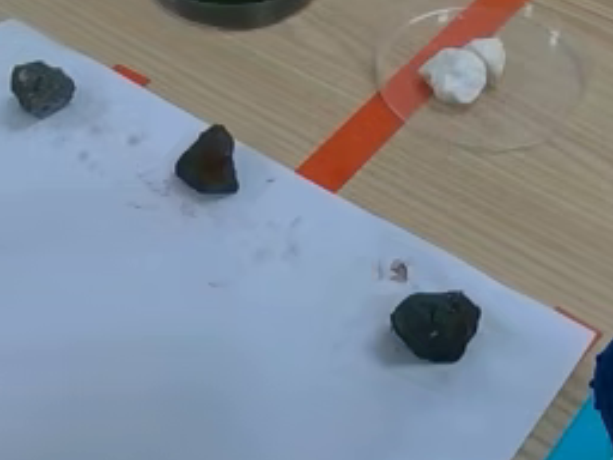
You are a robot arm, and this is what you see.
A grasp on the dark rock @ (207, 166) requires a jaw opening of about 0.9 inches.
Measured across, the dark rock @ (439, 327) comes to 1.0 inches.
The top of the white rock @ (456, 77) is 0.6 inches above the table.
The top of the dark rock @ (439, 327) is 0.7 inches above the table.
